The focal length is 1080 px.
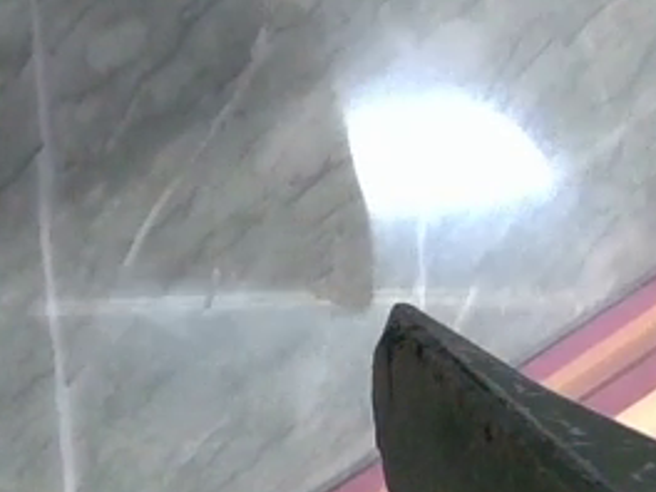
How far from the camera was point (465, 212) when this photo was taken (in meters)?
0.217

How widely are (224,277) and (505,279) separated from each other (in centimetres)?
7.1

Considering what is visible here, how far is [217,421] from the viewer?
0.201 m

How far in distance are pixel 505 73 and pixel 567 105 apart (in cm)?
2.0

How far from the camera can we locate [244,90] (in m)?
0.173

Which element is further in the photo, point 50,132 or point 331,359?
point 331,359

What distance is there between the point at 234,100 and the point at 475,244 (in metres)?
0.071

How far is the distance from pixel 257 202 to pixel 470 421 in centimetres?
8.0

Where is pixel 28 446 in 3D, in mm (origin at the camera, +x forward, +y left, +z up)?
(177, 51, -34)

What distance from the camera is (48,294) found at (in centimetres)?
16.6

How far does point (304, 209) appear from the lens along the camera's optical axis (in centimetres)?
19.1

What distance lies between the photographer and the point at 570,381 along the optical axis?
25.2 cm

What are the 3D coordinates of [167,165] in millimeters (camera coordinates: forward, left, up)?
(170, 26, 13)

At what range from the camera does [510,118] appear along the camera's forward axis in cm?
21.3

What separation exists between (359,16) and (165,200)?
44mm

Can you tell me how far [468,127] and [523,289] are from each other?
0.046 metres

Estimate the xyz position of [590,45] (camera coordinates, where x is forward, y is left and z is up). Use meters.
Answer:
(0.217, -0.049, 0.039)

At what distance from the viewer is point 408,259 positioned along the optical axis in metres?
0.213

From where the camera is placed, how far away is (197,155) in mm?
172
